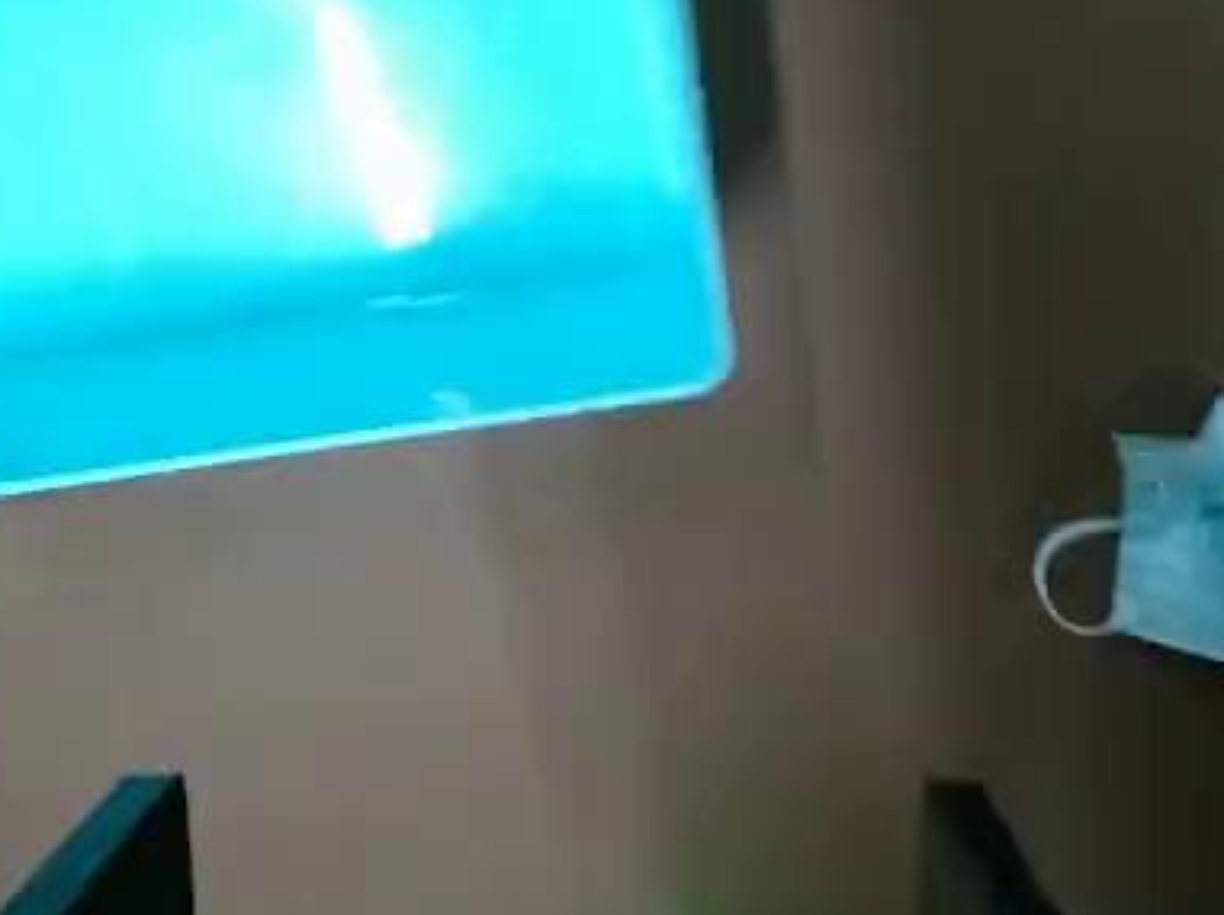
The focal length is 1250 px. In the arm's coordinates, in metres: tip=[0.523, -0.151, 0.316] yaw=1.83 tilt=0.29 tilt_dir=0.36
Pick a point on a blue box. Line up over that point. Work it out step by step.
Blue box: pixel (149, 43)
Where the gripper would land: (591, 181)
Gap right in the picture ~ -0.151 m
Gap up in the picture ~ 0.052 m
Picture right, in the arm's axes = (cos(yaw), sin(yaw)) = (cos(1.83), sin(1.83)) = (-0.256, 0.967)
Picture up, in the arm's axes = (-sin(yaw), cos(yaw)) = (-0.967, -0.256)
Move = gap right * picture right + gap up * picture up = -0.151 * (-0.256, 0.967) + 0.052 * (-0.967, -0.256) = (-0.012, -0.159) m
Goal = tip + move = (0.523, -0.151) + (-0.012, -0.159) = (0.511, -0.310) m
Distance to move = sqrt((-0.012)**2 + (-0.159)**2) = 0.159 m
Lined up already (within 0.02 m)? 0.159 >= 0.02, so no
